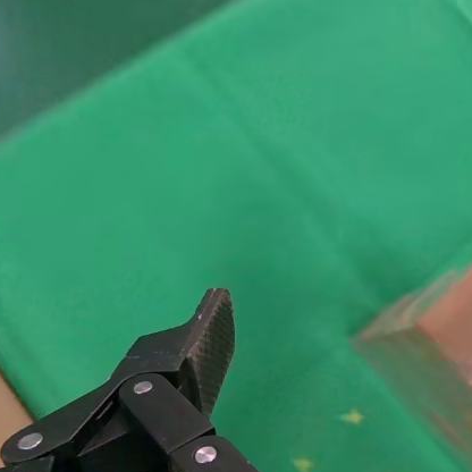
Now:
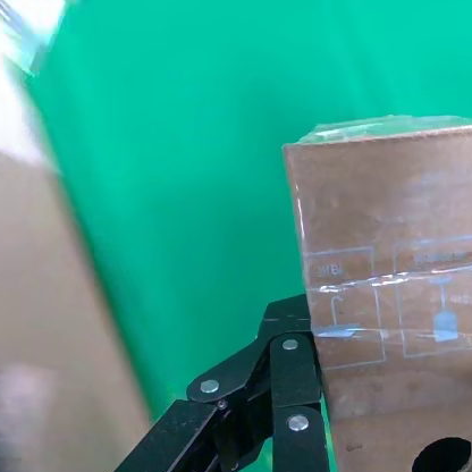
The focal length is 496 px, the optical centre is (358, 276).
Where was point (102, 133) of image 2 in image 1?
[13, 292]
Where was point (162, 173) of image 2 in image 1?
[86, 312]
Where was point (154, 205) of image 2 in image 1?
[86, 348]
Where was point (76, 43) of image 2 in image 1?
out of view
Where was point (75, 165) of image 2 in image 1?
out of view
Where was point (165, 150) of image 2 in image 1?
[82, 289]
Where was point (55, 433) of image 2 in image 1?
out of view
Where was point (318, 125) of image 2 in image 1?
hidden
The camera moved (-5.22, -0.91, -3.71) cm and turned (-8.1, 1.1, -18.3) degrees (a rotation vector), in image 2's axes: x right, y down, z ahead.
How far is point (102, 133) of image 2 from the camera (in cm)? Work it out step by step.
Same point in image 1: (13, 292)
Lens distortion: small
Corrected for the turn = (13, 292) rotated by (8.1, -1.1, 18.3) degrees = (15, 108)
Disparity in x = 15 − 102 = -87 px
Pixels from centre = 15 − 358 = -343 px
Depth = (focal length × move right − pixels from centre × move ahead) / disparity = (496 × (-5.22) − (-343) × (-3.71)) / (-87) = (-2589.12 − 1272.53) / (-87) = -3861.65 / (-87) = 44.4 cm
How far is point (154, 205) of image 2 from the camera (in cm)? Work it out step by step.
Same point in image 1: (86, 348)
Lens distortion: small
Corrected for the turn = (86, 348) rotated by (8.1, -1.1, 18.3) degrees = (75, 188)
Disparity in x = 75 − 154 = -79 px
Pixels from centre = 75 − 358 = -283 px
Depth = (focal length × move right − pixels from centre × move ahead) / disparity = (496 × (-5.22) − (-283) × (-3.71)) / (-79) = (-2589.12 − 1049.93) / (-79) = -3639.05 / (-79) = 46.1 cm
